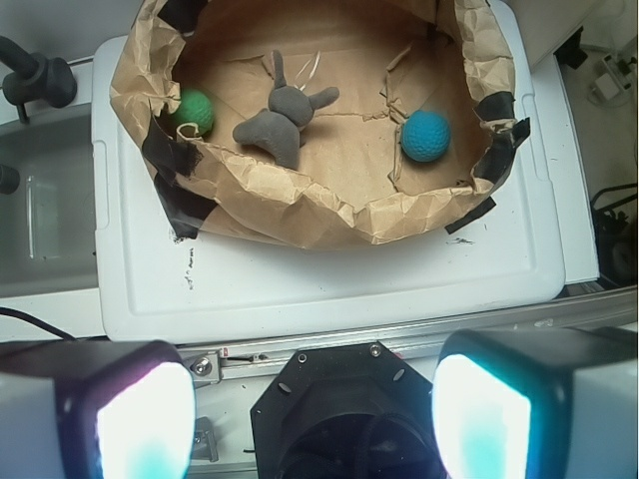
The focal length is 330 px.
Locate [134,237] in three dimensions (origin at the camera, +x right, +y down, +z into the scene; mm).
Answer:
(-156, -7, 298)

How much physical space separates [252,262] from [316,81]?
0.17m

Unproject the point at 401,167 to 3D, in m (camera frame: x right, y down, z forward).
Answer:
(0.086, -0.067, 0.286)

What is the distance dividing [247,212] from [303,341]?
0.14m

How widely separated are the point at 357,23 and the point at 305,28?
0.05 meters

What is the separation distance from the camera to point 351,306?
28.7 cm

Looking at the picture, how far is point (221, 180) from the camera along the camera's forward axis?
0.631 ft

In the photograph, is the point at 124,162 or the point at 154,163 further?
the point at 124,162

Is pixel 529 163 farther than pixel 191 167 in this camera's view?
Yes

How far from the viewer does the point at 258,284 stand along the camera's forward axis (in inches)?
11.47

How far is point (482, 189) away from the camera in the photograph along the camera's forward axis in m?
0.19

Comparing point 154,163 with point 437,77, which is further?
point 437,77

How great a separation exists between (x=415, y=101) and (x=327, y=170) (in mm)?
100

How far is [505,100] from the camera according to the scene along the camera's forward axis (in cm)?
19.3

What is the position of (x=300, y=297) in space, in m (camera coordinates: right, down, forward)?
(-0.003, 0.047, 0.290)

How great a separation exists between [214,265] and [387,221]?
0.550 feet

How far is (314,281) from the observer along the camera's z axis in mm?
291

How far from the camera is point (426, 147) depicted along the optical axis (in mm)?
260

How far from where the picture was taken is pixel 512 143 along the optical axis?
191mm

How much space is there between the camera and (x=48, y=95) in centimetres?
32.3

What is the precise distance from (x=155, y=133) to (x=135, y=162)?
12.9cm
